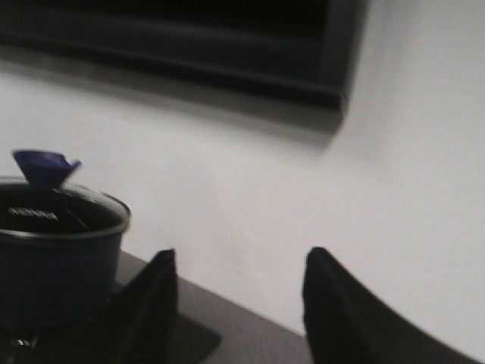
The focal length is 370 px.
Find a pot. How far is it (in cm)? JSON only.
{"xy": [49, 290], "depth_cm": 31.9}
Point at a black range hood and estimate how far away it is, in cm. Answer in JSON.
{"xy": [283, 48], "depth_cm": 49.6}
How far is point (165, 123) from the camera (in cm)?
61.3
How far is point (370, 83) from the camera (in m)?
0.499
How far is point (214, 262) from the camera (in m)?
0.589
